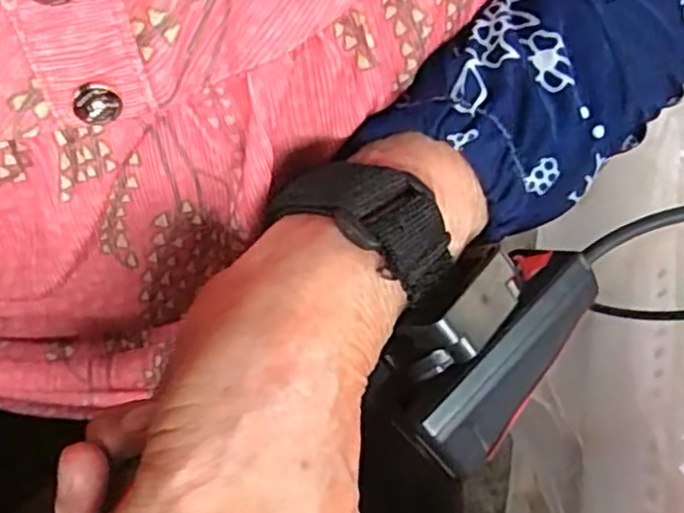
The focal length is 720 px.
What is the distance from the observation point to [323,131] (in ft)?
0.718

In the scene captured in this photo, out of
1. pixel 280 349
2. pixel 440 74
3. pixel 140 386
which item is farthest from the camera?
pixel 140 386

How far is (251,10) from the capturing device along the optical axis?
0.575 ft

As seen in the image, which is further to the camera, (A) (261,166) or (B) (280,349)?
(A) (261,166)

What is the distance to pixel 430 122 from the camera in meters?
0.204

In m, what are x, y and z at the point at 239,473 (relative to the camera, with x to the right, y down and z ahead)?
(-0.023, 0.050, 0.164)

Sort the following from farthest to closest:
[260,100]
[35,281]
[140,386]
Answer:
[140,386], [35,281], [260,100]

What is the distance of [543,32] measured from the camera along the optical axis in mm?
220

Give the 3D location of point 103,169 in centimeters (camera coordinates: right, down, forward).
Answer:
(-6.7, -2.4, 20.2)

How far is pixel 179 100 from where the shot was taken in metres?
0.197

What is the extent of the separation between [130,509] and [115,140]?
97 millimetres

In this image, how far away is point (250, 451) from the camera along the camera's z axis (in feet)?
0.541

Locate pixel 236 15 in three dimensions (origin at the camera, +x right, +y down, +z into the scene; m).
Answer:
(-0.026, -0.060, 0.179)

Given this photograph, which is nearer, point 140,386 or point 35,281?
point 35,281

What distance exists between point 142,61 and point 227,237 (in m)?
0.069

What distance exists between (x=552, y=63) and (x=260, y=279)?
0.367 ft

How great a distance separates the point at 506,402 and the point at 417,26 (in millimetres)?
108

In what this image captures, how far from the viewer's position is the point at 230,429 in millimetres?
165

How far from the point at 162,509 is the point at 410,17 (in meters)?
0.141

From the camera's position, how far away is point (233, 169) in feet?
0.731

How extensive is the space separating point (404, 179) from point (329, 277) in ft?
0.121

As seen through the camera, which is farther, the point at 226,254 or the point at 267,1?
the point at 226,254

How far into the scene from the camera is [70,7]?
17.2cm
